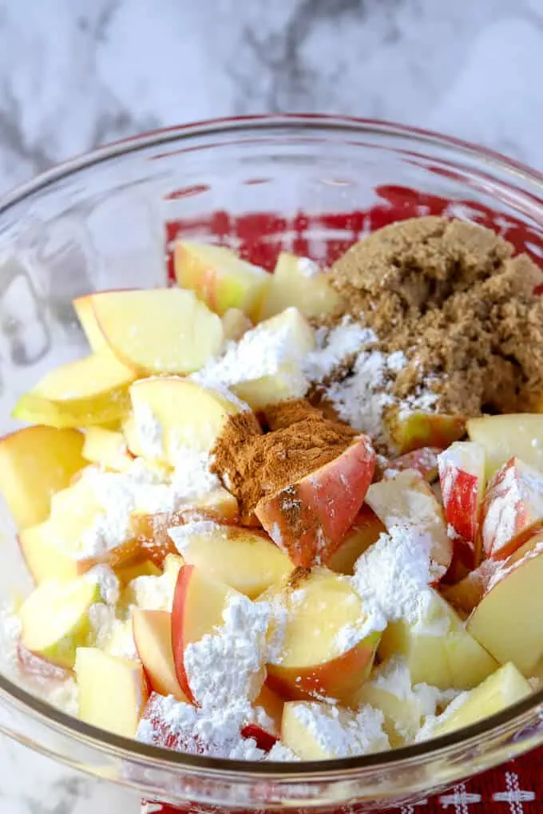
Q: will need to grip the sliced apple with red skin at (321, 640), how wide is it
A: 38 millimeters.
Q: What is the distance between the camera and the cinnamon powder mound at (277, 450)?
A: 488 millimeters.
